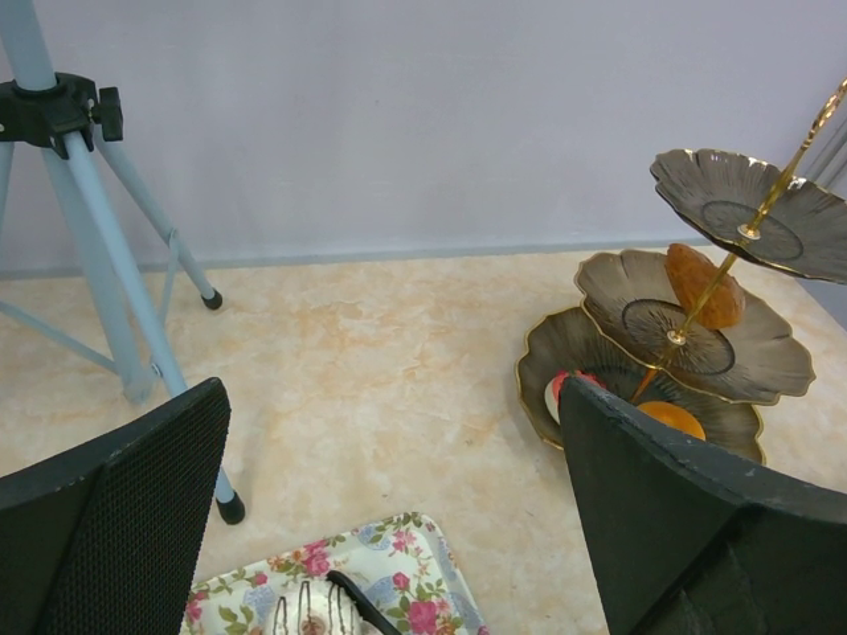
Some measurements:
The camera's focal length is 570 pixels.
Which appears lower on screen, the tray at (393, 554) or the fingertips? In the picture, the tray at (393, 554) appears lower than the fingertips.
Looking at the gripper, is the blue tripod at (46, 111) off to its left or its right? The blue tripod at (46, 111)? left.
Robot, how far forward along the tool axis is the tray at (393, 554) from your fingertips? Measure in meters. Approximately 0.070 meters.
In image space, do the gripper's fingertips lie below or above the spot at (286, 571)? The gripper's fingertips appear above the spot at (286, 571) in the photo.
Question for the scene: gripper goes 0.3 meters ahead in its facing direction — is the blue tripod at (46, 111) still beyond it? No.
